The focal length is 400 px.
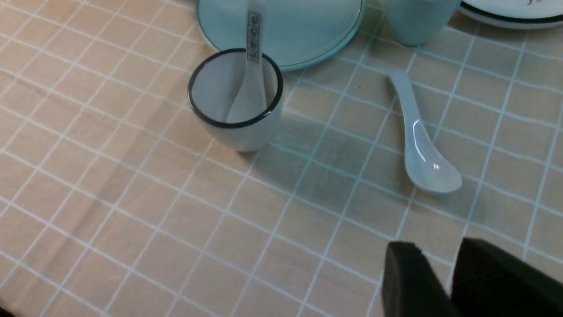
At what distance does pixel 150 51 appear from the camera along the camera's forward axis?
0.45 m

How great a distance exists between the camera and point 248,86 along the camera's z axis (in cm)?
35.4

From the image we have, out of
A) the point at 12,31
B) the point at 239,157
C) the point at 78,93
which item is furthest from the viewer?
the point at 12,31

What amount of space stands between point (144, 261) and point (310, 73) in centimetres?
24.1

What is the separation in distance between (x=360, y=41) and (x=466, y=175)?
0.583 ft

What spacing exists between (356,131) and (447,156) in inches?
3.38

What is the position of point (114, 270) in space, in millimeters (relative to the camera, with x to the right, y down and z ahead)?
(-151, 91, 347)

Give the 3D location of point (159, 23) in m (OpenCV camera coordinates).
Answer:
(-0.150, -0.163, 0.460)

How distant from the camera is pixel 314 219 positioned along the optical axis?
0.35 metres

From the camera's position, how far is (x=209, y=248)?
347mm

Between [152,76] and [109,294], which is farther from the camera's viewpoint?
[152,76]

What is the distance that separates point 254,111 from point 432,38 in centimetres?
19.7

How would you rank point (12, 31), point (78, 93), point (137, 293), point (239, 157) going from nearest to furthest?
1. point (137, 293)
2. point (239, 157)
3. point (78, 93)
4. point (12, 31)

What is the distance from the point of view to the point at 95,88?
1.412ft

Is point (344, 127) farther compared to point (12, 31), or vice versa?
point (12, 31)

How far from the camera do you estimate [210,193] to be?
36.9 cm

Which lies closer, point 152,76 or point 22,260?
point 22,260

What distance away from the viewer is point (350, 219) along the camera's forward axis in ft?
1.14

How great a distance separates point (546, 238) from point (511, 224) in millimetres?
28

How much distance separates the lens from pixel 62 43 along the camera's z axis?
461mm

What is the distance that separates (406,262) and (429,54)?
35.8 cm

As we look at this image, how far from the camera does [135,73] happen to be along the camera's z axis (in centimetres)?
43.4

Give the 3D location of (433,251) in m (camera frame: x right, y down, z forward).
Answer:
(0.119, 0.071, 0.332)
